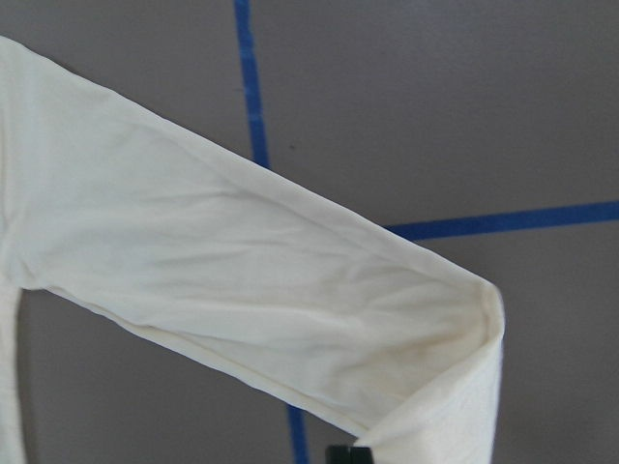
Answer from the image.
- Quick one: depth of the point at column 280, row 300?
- 27.3 centimeters
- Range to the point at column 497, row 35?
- 23.8 centimeters
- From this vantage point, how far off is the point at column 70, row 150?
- 30.6 centimeters
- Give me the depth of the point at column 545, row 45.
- 23.3 centimeters
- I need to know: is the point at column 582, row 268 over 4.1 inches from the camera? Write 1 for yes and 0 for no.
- 1
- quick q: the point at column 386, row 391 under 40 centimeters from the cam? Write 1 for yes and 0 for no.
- 1
